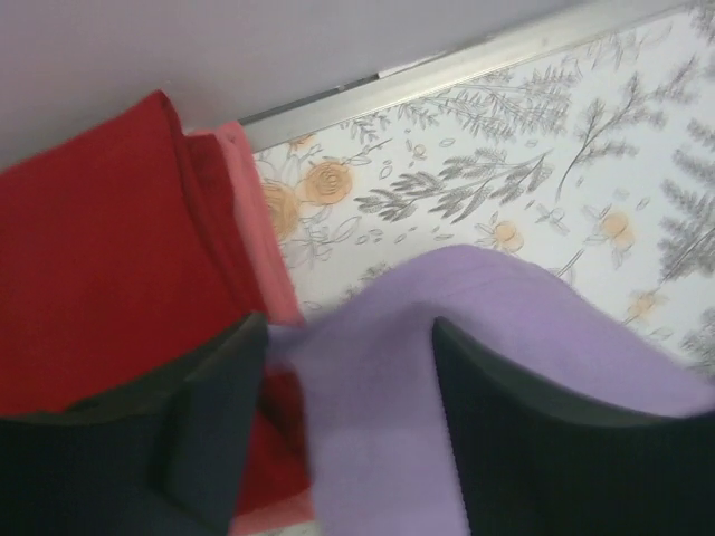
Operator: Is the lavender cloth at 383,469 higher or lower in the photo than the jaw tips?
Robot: lower
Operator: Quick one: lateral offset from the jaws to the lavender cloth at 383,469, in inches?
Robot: 0.7 right
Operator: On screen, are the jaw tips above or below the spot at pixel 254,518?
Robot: above
